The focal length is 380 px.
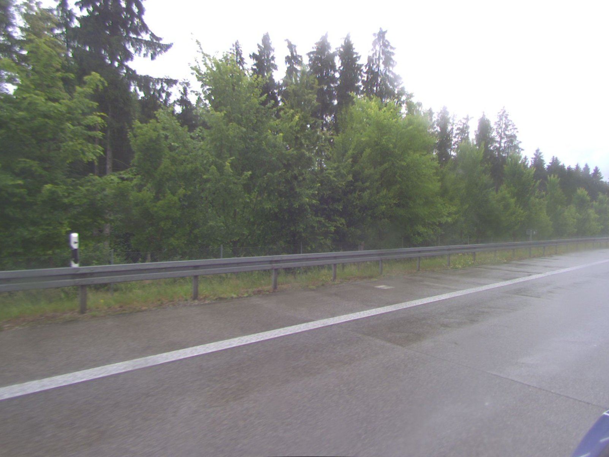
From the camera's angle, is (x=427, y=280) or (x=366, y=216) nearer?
(x=427, y=280)

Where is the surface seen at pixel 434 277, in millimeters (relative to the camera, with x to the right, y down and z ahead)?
(3615, 1313, 10413)

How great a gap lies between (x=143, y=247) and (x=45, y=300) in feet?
10.7

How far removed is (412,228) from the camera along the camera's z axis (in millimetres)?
16508

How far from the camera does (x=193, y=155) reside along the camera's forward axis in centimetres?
1142

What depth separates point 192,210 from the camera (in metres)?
10.9

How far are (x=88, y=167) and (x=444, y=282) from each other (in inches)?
370

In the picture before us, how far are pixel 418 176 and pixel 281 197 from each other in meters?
8.41

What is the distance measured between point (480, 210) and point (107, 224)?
20.1m

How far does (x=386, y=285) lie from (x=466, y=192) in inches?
581

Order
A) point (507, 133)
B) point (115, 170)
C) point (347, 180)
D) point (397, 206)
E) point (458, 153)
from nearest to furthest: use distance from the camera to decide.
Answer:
point (115, 170) < point (347, 180) < point (397, 206) < point (458, 153) < point (507, 133)

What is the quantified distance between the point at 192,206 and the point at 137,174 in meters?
1.76

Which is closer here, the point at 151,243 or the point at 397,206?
the point at 151,243

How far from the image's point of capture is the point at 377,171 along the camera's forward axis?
15.2m

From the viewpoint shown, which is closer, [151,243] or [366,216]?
[151,243]

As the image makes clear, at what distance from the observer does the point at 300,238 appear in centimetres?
1348

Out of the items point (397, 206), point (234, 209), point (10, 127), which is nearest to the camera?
point (10, 127)

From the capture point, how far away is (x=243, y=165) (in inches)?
490

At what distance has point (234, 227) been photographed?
11.6 metres

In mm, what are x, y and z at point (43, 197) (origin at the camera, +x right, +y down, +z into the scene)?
(-6027, -699, 8838)

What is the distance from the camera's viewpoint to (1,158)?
8.55 m

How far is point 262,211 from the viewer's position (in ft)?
40.8

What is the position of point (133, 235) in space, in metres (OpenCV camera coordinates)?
(-4.55, 0.17, 10.14)
